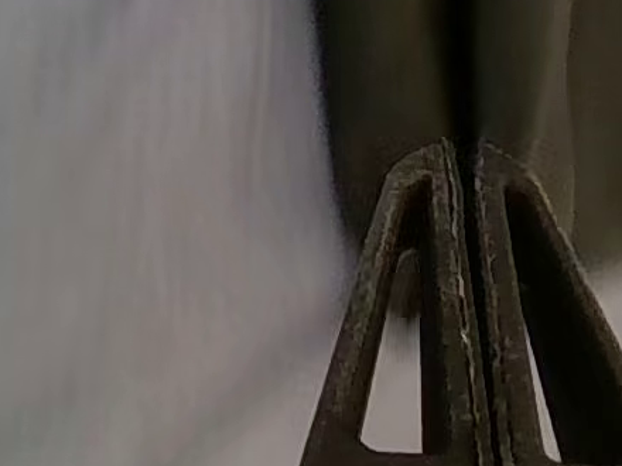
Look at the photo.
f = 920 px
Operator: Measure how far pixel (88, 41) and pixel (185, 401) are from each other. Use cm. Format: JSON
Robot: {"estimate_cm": 10.2}
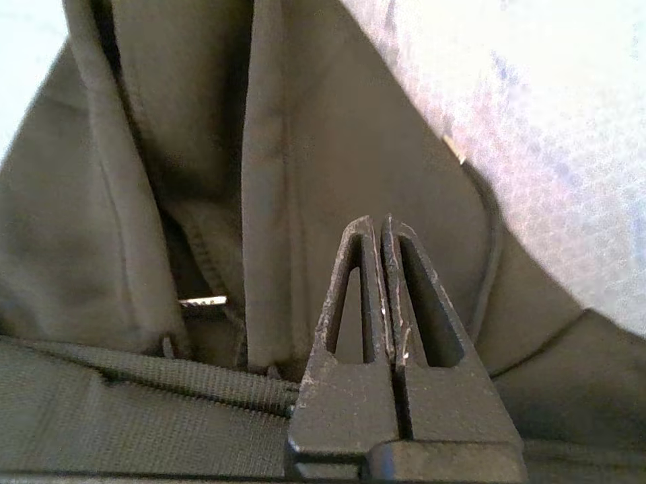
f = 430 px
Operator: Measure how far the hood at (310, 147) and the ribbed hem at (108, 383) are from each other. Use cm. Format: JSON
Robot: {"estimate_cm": 12.4}
